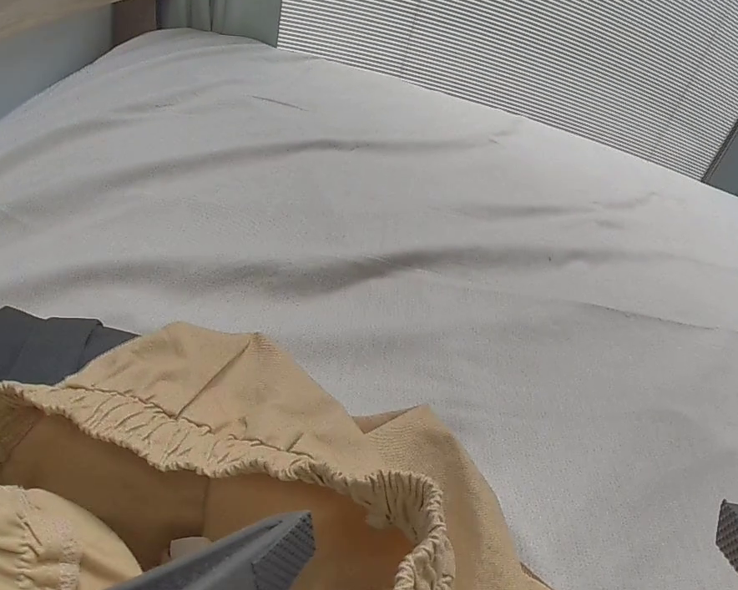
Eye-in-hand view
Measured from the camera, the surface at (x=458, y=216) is 49 centimeters away.
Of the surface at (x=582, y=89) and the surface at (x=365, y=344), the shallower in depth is the surface at (x=365, y=344).
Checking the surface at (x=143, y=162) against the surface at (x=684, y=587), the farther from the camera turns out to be the surface at (x=143, y=162).
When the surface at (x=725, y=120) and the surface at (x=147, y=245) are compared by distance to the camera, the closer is the surface at (x=147, y=245).
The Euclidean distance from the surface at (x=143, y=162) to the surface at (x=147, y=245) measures 15 centimeters.
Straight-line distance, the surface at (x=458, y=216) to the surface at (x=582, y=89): 80 centimeters.
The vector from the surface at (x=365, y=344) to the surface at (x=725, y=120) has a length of 134 centimeters.
